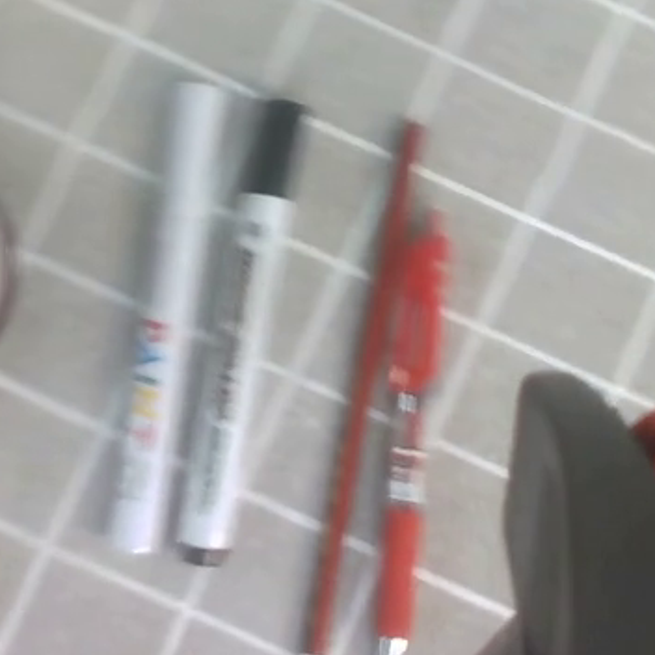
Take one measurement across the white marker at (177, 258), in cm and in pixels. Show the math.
Actual size ≈ 14.6 cm
Endpoints: (134, 552), (204, 85)
Size in pixels = √((204 − 134)² + (552 − 85)²) = 472 px
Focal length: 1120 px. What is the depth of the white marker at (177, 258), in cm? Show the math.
Depth = focal length × actual size ÷ size in pixels = 1120 × 14.6 ÷ 472 = 34.6 cm
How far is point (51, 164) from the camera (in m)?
0.36
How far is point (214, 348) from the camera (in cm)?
35.2
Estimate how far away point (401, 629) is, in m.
0.34
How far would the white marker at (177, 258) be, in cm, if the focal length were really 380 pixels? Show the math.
Depth = focal length × actual size ÷ size in pixels = 380 × 14.6 ÷ 472 = 11.8 cm
